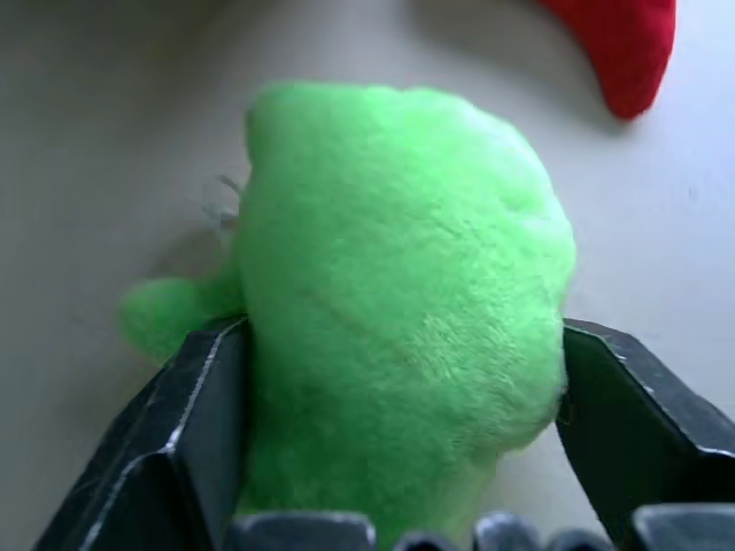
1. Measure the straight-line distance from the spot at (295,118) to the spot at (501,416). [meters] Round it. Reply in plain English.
About 0.07 meters.
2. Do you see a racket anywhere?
No
